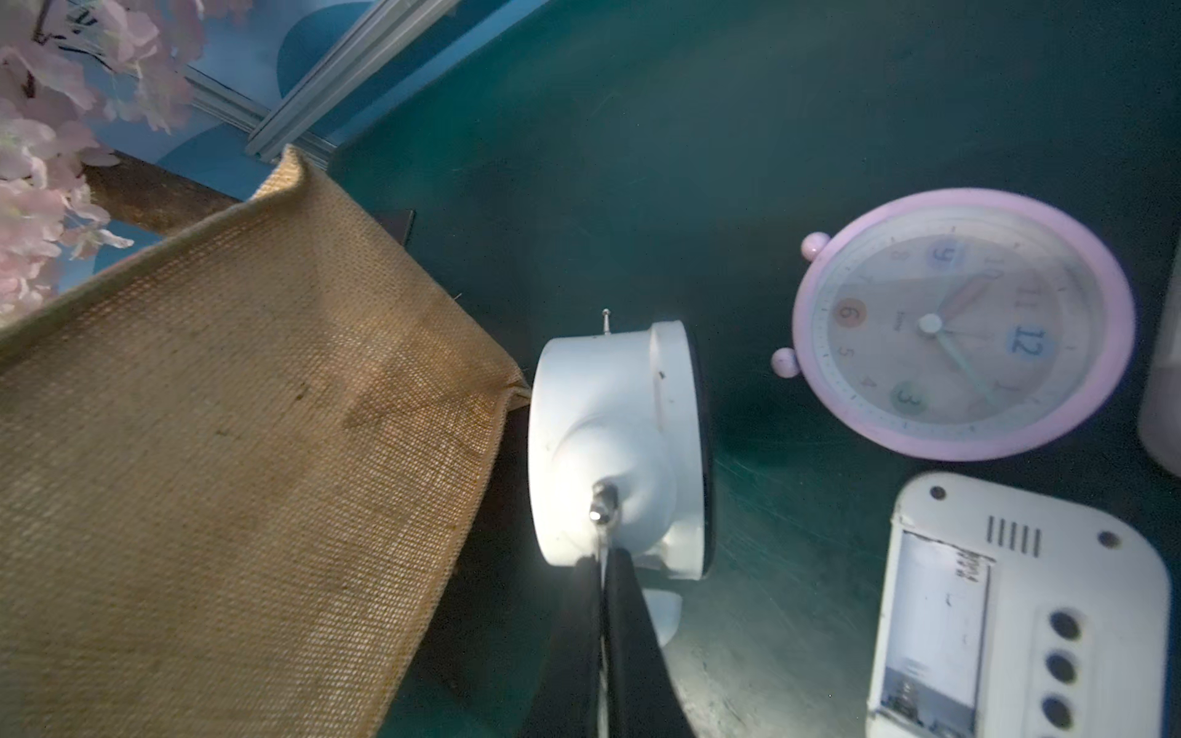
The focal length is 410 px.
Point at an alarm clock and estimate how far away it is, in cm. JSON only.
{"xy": [966, 316], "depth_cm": 13.9}
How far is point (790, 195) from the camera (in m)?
0.207
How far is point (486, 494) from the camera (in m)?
0.286
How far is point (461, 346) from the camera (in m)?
0.235
